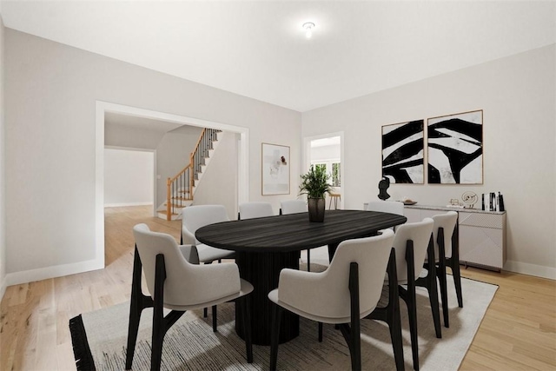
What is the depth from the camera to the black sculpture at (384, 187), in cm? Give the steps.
Opposite edges: (384, 176), (384, 200)
True span across the line of sight ≈ 37.9 cm
Span in the image = 200 - 176 = 24 px
Focal length ≈ 270 px
Depth = focal length · true span / span in the image = 270 · 37.9 / 24 = 426.4 cm
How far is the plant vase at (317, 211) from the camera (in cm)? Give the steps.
Opposite edges: (316, 197), (316, 222)
True span across the line of sight ≈ 21.6 cm
Span in the image = 222 - 197 = 25 px
Depth = focal length · true span / span in the image = 270 · 21.6 / 25 = 233.3 cm
